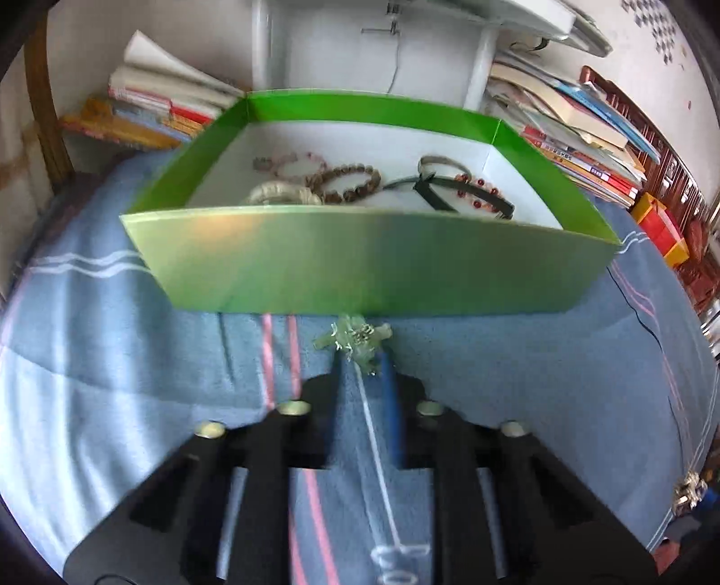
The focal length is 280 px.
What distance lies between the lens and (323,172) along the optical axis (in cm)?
23.8

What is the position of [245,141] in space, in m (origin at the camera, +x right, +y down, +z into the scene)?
(-0.109, -0.138, 0.223)

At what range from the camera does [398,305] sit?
0.482ft

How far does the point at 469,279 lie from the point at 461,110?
0.212m

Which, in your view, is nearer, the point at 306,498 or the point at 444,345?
the point at 306,498

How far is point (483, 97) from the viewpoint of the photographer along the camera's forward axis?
0.354 m

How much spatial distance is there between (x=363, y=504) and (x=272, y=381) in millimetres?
74

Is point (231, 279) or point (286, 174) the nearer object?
point (231, 279)

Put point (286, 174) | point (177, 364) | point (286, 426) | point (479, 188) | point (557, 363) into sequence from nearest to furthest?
point (286, 426) → point (177, 364) → point (557, 363) → point (479, 188) → point (286, 174)

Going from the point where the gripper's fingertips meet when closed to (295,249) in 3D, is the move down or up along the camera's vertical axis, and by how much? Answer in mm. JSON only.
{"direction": "up", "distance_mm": 49}

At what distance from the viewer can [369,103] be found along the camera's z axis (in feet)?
0.748

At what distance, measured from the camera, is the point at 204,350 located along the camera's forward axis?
0.428ft

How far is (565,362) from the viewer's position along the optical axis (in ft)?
0.470

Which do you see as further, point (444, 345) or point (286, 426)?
point (444, 345)

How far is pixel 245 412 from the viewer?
0.376 ft

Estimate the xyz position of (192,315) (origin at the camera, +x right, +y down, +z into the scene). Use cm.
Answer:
(-9.8, 1.7, 14.2)

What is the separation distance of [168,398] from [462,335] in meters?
0.167

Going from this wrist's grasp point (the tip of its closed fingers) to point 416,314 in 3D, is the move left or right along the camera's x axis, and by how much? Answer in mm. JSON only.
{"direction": "right", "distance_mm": 33}

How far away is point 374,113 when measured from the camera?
0.237 metres

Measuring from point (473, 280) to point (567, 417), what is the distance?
110 mm

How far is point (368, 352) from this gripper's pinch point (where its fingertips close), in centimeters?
0.5

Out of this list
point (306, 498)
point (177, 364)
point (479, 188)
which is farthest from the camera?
point (479, 188)

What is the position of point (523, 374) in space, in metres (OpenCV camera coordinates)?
(0.097, 0.053, 0.138)

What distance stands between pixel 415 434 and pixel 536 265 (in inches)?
4.23

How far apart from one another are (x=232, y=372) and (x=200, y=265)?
2.21 inches

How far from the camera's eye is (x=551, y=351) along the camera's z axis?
5.84 inches

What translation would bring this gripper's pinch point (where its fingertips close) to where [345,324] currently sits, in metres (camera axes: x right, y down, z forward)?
(-0.007, -0.015, 0.010)
